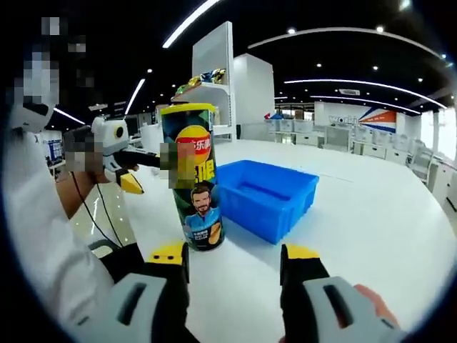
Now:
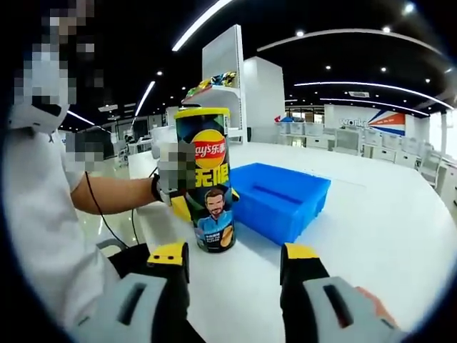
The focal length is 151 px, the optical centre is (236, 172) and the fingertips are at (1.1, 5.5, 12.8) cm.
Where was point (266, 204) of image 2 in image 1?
[254, 201]
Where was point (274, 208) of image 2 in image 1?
[262, 204]
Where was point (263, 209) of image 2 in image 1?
[251, 205]
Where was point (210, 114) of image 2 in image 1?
[195, 110]
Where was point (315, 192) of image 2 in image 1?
[304, 188]
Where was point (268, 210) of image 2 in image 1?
[256, 206]
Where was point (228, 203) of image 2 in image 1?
[215, 200]
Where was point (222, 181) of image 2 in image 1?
[208, 177]
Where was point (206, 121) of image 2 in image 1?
[191, 116]
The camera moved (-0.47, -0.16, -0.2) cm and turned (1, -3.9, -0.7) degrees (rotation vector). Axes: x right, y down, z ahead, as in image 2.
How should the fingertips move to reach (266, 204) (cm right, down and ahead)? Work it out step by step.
In image 1: (254, 201)
Lens distortion: small
Corrected for the turn = (254, 201) rotated by (-1, 3.9, 0.7) degrees = (264, 204)
Parallax in x = 264 - 266 = -2 px, too small to triangulate
Estimated depth ~ 21.6 cm
Right of the camera ~ 4.5 cm
Down from the camera ~ 4.8 cm
From the fingertips = (right, down, depth) - fingertips = (4.5, 4.8, 21.6) - (1.1, 5.5, 12.8) = (3.4, -0.7, 8.8) cm
Between the fingers? no
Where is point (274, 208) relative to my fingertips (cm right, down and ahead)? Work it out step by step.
In image 1: (262, 204)
Lens distortion: small
Corrected for the turn = (262, 204) rotated by (-1, 3.9, 0.7) degrees = (272, 208)
Parallax in x = 272 - 274 = -2 px, too small to triangulate
Estimated depth ~ 20.4 cm
Right of the camera ~ 5.4 cm
Down from the camera ~ 5.1 cm
From the fingertips = (right, down, depth) - fingertips = (5.4, 5.1, 20.4) - (1.1, 5.5, 12.8) = (4.3, -0.4, 7.6) cm
Between the fingers? no
